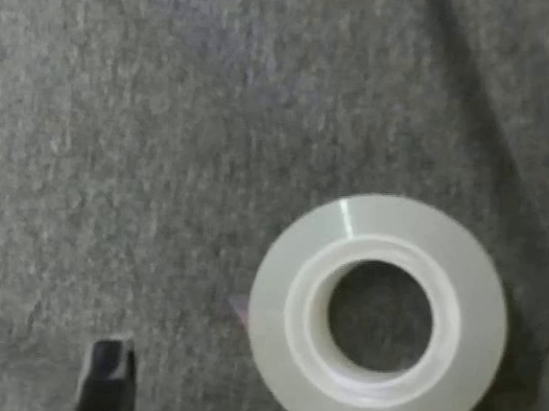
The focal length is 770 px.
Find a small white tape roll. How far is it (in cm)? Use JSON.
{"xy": [371, 408], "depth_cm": 18.2}
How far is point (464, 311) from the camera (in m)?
0.174
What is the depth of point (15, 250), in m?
0.225
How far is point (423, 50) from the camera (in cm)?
17.7
